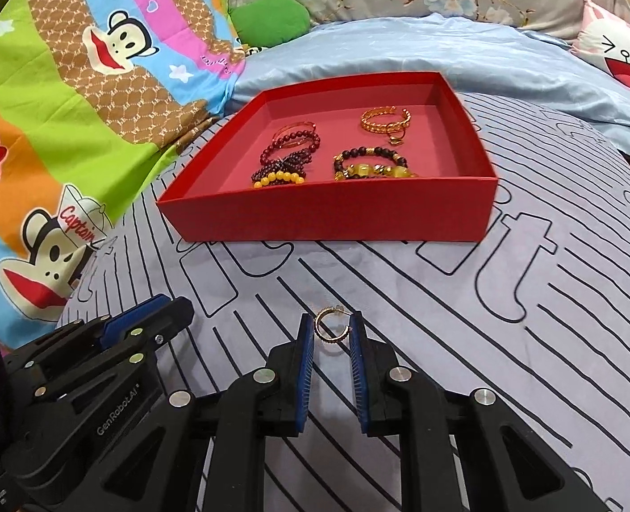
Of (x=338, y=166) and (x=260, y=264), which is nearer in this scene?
(x=260, y=264)

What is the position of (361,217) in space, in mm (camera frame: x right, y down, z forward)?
(27, -23, 162)

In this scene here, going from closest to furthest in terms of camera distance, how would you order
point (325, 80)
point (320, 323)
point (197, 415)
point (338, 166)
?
point (197, 415) < point (320, 323) < point (338, 166) < point (325, 80)

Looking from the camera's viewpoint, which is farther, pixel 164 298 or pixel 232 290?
pixel 232 290

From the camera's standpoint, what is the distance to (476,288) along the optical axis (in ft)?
0.454

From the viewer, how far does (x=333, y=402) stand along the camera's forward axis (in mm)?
124

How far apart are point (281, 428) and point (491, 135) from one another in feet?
1.010

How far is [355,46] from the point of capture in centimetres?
50.1

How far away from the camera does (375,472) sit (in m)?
0.096

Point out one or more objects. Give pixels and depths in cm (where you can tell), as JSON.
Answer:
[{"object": "colourful monkey-print blanket", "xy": [63, 111]}, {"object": "red tray", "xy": [331, 222], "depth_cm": 17.1}, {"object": "cartoon-face pillow", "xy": [621, 57]}]

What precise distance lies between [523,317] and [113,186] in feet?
1.632

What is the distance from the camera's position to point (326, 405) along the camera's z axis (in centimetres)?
12.4

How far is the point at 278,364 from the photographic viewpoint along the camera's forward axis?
8.6cm

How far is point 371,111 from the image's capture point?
0.963 ft

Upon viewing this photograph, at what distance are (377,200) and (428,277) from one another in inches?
2.14

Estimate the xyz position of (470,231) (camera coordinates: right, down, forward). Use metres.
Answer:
(0.095, -0.015, 0.150)

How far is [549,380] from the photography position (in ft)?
0.302

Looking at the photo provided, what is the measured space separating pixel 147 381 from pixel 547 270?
22.0 cm
